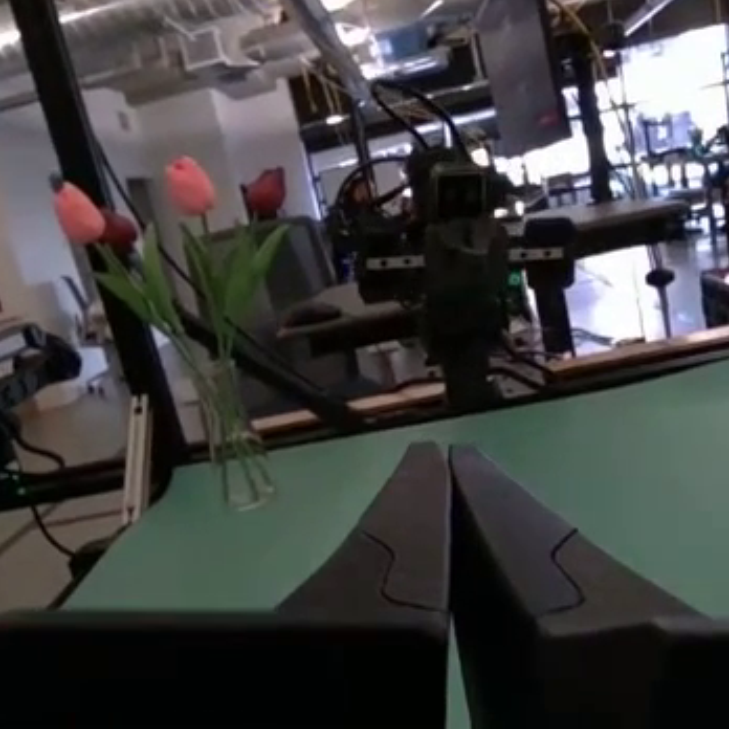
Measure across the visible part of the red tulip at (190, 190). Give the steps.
True size ≈ 4.7 cm
Opposite edges: (172, 162), (206, 213)
Size in pixels = √((206 − 172)² + (213 − 162)²) = 61 px
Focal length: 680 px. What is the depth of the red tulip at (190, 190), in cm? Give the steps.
Depth = focal length × true size ÷ size in pixels = 680 × 4.7 ÷ 61 = 52.4 cm
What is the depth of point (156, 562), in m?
0.58
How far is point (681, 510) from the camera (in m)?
0.48
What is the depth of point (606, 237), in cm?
118.5
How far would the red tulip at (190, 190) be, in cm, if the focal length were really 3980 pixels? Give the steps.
Depth = focal length × true size ÷ size in pixels = 3980 × 4.7 ÷ 61 = 306.7 cm
